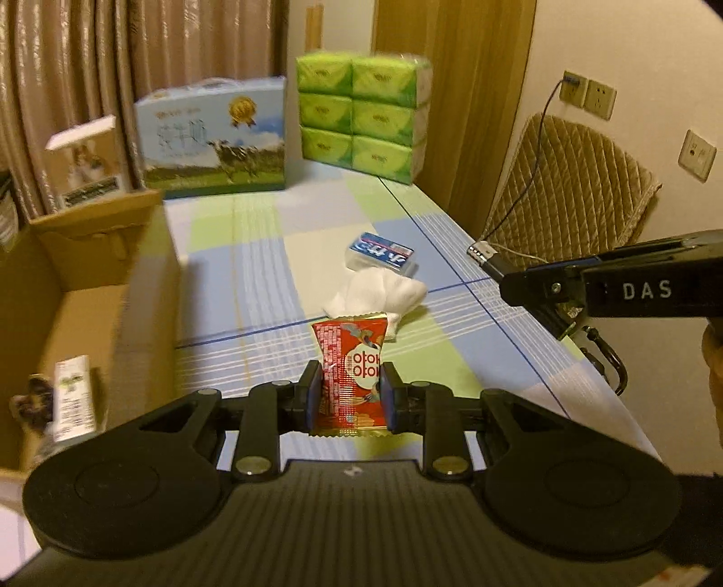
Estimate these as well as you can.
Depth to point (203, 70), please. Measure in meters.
1.063
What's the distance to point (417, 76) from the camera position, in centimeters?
50.4
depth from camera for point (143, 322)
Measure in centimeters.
23.8
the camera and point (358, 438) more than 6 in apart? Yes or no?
yes
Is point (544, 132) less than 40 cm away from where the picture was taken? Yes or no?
no
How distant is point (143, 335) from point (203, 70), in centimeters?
131.4
